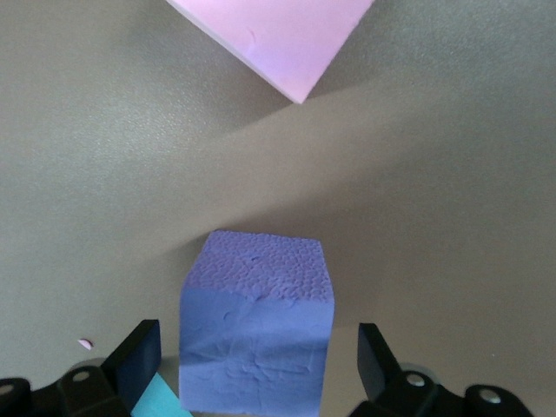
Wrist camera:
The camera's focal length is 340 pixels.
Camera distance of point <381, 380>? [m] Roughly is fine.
0.12 m
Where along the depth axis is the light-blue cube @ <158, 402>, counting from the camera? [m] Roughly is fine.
0.20 m
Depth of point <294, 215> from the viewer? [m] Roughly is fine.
0.18 m
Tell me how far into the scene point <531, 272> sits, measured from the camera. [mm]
187 mm
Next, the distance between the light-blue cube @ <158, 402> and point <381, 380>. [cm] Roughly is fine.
15 cm
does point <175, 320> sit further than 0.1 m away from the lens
yes
